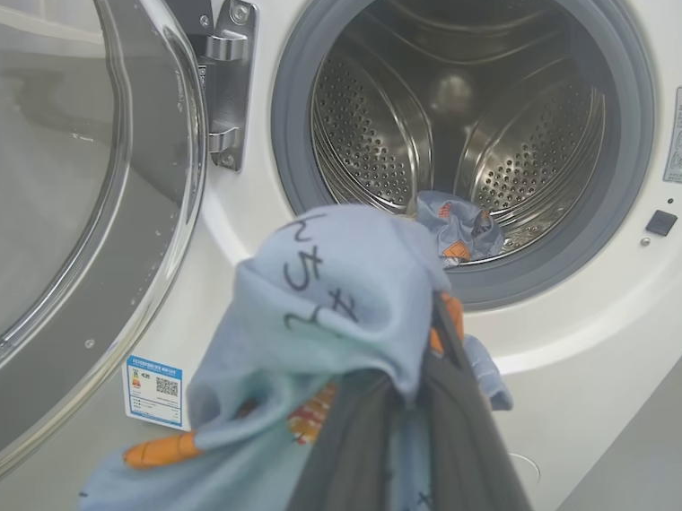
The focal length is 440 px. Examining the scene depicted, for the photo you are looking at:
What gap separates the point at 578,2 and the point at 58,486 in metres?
0.72

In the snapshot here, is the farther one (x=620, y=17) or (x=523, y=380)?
(x=523, y=380)

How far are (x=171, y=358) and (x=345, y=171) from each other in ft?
0.94

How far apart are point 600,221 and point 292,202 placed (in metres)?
0.29

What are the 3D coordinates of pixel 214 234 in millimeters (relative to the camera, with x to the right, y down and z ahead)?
(-118, -21, 441)

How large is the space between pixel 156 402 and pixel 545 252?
19.24 inches

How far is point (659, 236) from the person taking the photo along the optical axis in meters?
0.36

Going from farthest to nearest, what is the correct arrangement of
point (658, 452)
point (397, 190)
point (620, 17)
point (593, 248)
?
point (658, 452) > point (397, 190) > point (593, 248) > point (620, 17)

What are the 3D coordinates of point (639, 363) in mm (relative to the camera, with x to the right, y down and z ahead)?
(311, 117, 418)

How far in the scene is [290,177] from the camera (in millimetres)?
416

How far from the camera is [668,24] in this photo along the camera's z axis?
0.896 ft

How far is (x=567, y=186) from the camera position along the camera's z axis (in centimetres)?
42.6

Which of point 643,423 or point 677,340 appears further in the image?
point 643,423

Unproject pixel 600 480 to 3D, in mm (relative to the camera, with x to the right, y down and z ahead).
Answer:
(410, 364, 652)

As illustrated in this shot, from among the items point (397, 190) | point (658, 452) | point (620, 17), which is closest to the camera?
point (620, 17)

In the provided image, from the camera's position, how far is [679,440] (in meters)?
0.75

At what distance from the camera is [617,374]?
1.410 feet

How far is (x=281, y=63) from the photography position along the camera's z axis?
360mm

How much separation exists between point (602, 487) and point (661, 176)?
55.7 cm

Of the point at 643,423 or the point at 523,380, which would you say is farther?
the point at 643,423

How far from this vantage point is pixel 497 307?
44.1 cm

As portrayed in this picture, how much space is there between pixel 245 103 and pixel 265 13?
7.6cm

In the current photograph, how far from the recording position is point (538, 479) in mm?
535
